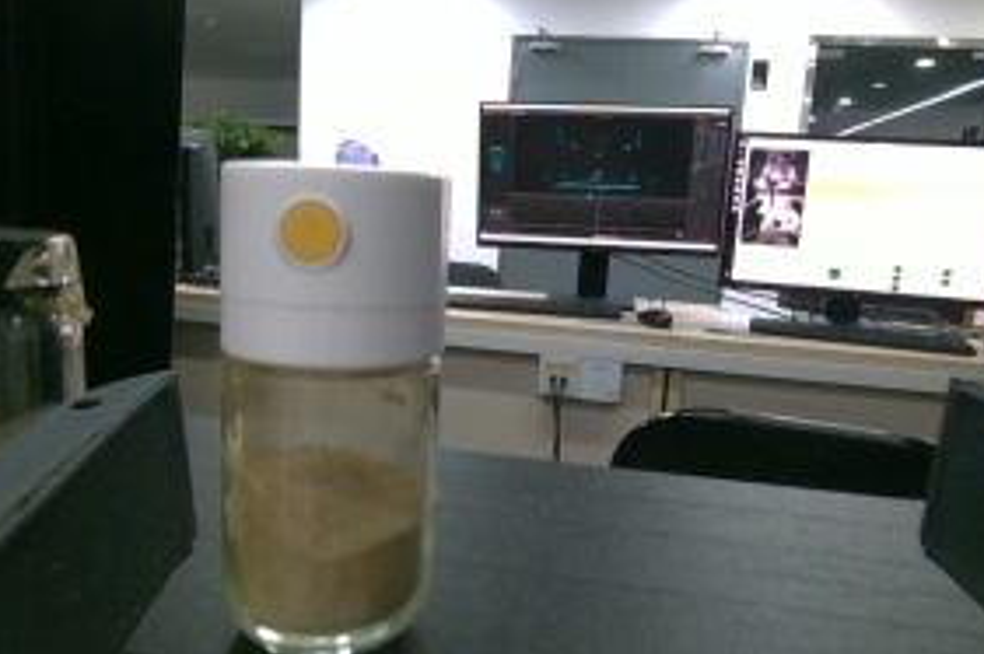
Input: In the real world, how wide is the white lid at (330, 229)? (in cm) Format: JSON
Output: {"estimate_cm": 5.4}
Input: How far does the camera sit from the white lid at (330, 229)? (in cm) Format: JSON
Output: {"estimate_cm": 17.3}
